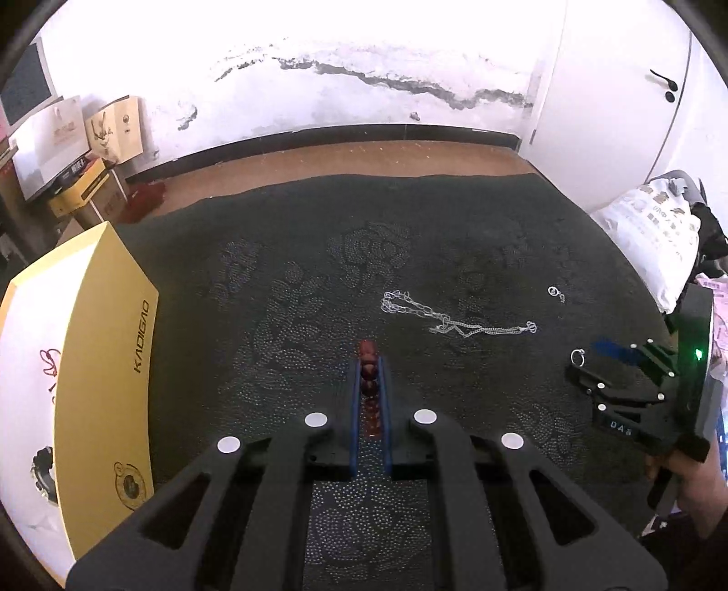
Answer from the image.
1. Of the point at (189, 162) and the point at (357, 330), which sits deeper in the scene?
the point at (189, 162)
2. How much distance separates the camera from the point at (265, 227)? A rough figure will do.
around 12 inches
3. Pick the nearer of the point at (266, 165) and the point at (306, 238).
the point at (306, 238)
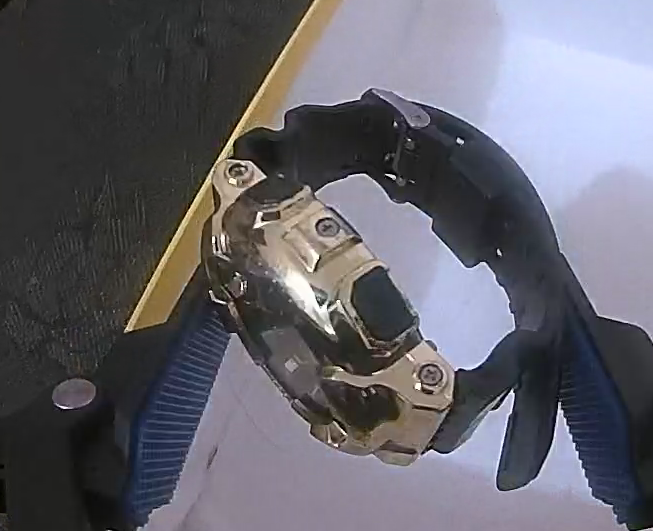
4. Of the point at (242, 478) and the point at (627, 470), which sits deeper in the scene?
the point at (242, 478)
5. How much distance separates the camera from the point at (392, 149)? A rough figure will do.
around 5 inches
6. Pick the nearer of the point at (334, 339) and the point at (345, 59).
the point at (334, 339)
